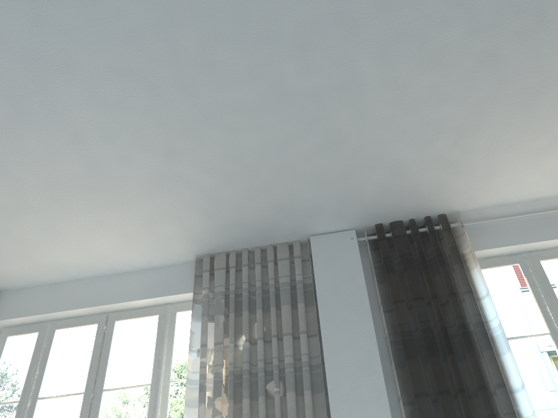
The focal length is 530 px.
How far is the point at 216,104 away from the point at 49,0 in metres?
1.08

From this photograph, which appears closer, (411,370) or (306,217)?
(411,370)

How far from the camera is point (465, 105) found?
11.5 ft

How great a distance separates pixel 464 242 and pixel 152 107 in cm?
256

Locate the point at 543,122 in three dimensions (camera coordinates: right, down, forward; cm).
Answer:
(179, -59, 364)

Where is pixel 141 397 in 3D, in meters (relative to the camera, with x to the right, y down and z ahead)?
(-1.02, 1.41, 3.93)

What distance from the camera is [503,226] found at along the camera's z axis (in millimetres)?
4247

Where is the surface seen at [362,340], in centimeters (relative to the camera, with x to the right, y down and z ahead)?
(58, 91, 368)

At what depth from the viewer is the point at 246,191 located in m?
3.97

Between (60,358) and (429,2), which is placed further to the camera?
(60,358)

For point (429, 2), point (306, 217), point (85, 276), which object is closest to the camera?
point (429, 2)

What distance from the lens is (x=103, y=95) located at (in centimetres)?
329

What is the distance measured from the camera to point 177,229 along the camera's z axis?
426cm

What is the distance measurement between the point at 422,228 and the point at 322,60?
5.95 feet

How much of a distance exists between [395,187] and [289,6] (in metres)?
1.66

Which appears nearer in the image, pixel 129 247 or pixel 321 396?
pixel 321 396

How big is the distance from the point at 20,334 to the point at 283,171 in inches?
107

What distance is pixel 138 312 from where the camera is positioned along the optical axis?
14.6 ft

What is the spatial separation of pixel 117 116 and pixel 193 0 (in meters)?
0.95

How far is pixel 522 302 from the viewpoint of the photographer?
12.8 feet

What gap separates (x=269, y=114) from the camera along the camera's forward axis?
3.47 metres

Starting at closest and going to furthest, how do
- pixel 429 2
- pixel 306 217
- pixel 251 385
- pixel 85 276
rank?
pixel 429 2
pixel 251 385
pixel 306 217
pixel 85 276

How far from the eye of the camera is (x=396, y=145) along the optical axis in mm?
3719
